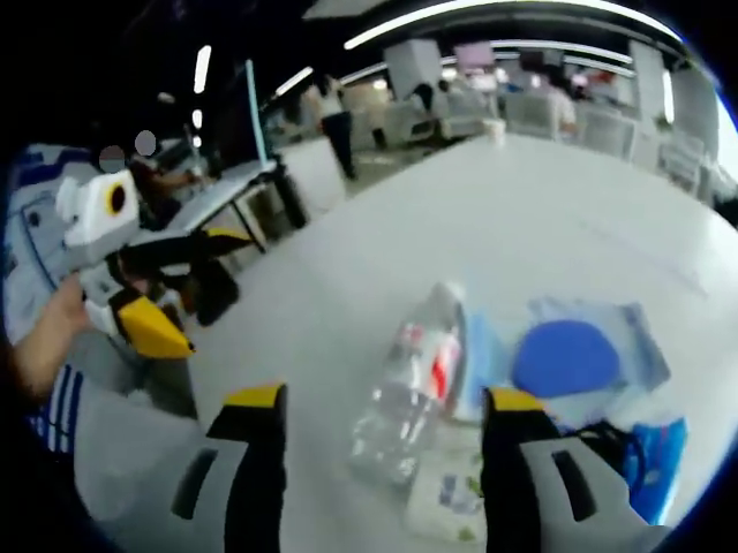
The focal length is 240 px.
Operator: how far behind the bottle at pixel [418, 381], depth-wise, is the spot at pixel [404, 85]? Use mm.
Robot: 3794
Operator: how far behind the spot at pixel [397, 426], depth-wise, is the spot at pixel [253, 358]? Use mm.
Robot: 90
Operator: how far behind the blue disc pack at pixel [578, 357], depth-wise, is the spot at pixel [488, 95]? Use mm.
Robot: 1915
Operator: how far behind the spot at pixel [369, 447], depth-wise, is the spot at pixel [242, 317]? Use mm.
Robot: 164
